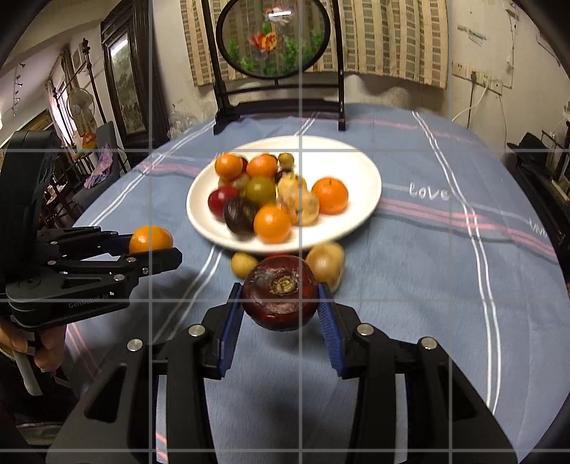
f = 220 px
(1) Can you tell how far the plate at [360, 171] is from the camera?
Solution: 28.5 centimeters
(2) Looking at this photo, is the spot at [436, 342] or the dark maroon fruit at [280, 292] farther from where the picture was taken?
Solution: the dark maroon fruit at [280, 292]
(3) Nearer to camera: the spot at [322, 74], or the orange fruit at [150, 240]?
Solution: the orange fruit at [150, 240]
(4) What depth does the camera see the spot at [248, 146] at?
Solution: 35.9 centimeters
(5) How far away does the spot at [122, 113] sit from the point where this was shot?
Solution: 125.4 centimeters
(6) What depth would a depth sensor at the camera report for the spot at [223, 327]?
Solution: 8.1 centimeters
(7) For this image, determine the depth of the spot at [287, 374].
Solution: 14.2 centimeters
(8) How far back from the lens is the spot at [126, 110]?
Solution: 122.3 centimeters
